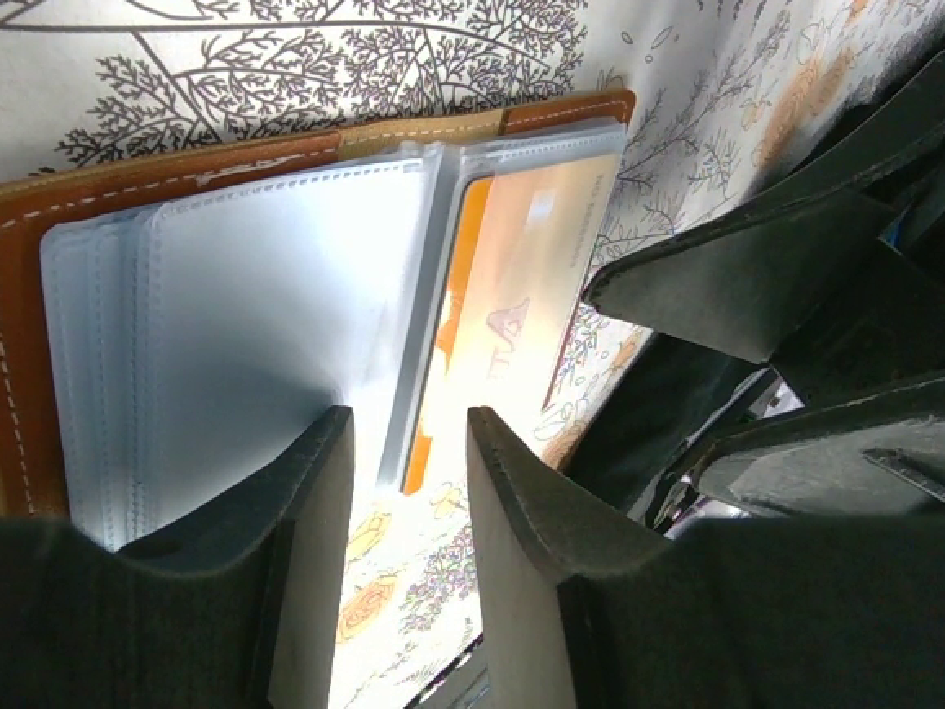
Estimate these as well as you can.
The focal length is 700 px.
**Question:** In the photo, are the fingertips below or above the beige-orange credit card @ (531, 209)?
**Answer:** below

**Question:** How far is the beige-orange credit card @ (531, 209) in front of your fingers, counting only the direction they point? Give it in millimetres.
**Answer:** around 36 mm

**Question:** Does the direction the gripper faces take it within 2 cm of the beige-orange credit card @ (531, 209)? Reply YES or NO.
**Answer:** NO

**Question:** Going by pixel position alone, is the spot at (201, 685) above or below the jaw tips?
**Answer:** below

